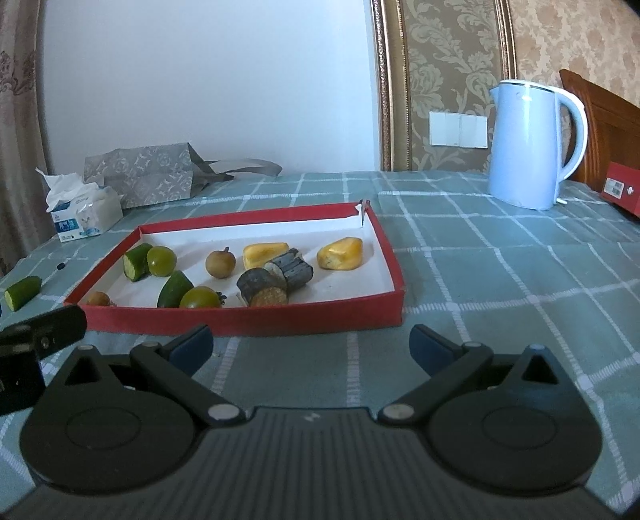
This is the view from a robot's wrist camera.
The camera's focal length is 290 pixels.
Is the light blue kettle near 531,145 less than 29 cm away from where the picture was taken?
Nope
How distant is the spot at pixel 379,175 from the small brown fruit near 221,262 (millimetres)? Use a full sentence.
The distance separating the small brown fruit near 221,262 and the spot at pixel 379,175 is roughly 457 mm.
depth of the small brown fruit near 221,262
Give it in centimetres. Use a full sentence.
Seen from the camera, the small brown fruit near 221,262 lies at a depth of 29.0 cm.
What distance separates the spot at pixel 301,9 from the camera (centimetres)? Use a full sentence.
The spot at pixel 301,9 lies at roughly 61.6 cm from the camera.
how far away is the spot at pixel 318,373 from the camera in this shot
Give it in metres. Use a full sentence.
Along the camera's viewing axis, the spot at pixel 318,373 is 0.190 m out.
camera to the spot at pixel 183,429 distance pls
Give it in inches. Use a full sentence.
From where the picture was taken, the spot at pixel 183,429 is about 1.9 in away.
